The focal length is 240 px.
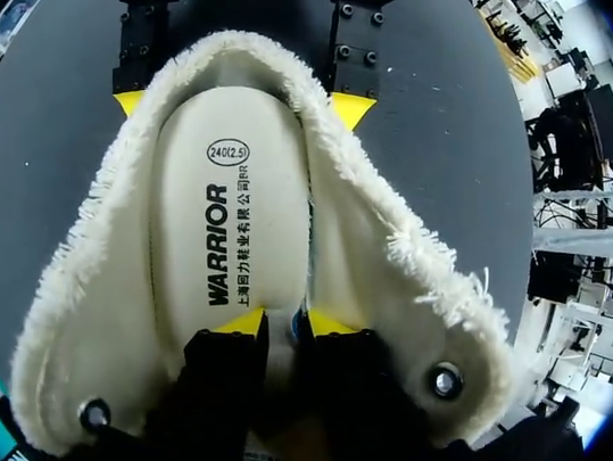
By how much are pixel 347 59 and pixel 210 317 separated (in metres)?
0.122

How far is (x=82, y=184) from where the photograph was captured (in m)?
0.091

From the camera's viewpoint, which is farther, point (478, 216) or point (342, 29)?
point (478, 216)

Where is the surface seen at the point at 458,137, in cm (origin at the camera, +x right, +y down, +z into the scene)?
(11.0, -6.4, 13.6)

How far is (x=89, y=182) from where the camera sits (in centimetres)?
9.2

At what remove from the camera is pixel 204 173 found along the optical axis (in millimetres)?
88

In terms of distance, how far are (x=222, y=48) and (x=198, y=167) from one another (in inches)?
1.97

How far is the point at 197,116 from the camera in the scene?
8.5cm

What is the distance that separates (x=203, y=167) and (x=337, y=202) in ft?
0.179

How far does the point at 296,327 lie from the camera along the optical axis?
0.328 ft

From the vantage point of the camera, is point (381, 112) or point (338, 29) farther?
point (381, 112)

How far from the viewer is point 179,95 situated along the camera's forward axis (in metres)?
0.072

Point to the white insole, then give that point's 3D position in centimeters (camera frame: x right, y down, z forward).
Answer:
(222, 208), at (-3.3, -0.9, 9.1)

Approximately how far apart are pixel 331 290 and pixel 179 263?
0.064 meters

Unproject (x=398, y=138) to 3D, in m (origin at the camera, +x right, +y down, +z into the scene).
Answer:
(0.055, -0.053, 0.126)

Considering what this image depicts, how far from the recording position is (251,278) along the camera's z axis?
9.6 centimetres

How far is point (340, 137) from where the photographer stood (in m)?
0.075
